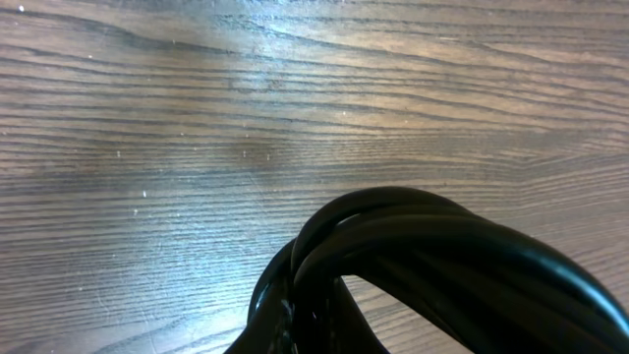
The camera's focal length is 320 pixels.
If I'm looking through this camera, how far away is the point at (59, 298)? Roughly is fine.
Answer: 16 cm.
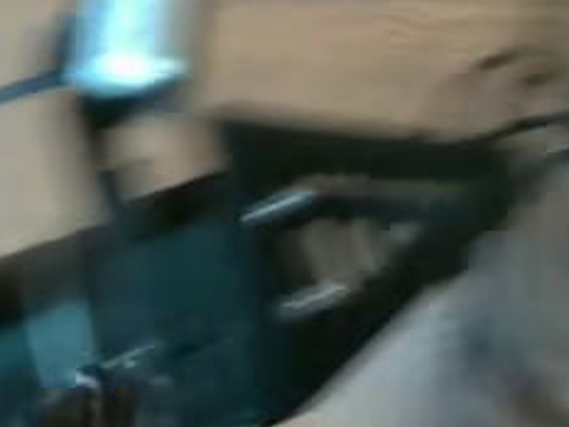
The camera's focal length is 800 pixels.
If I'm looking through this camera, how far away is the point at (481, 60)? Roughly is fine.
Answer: 38 cm.
